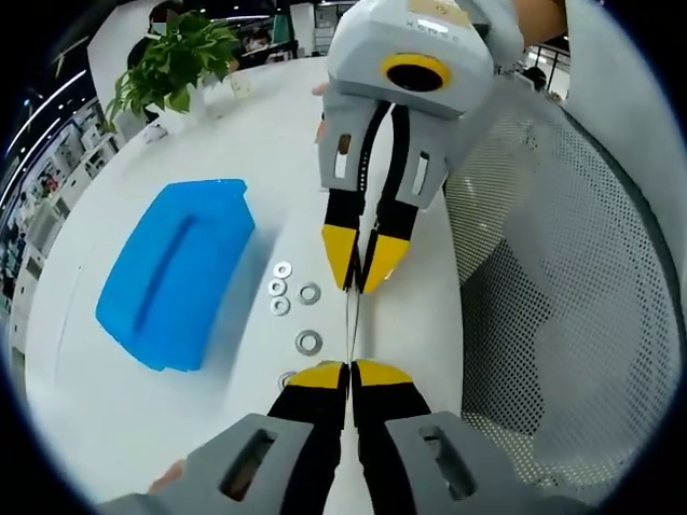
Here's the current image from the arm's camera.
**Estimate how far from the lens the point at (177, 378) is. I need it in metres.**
0.132 m

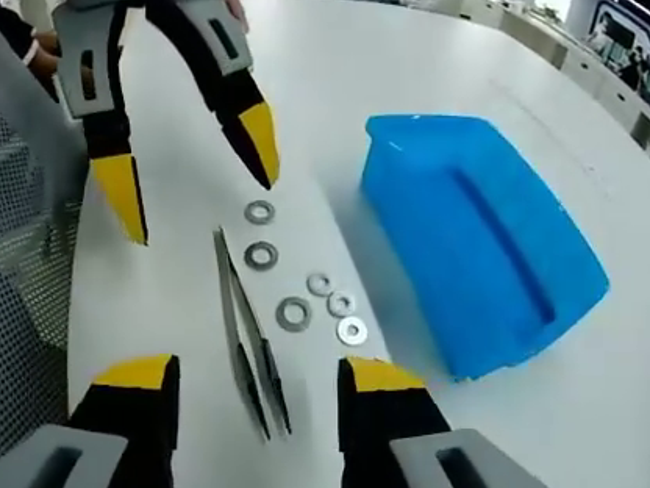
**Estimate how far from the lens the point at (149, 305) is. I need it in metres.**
0.154 m

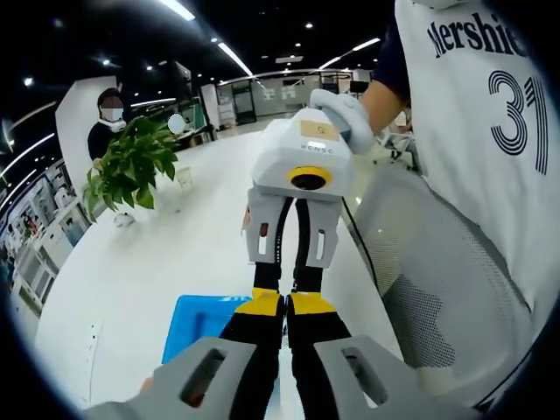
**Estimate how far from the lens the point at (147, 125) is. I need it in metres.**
0.398 m

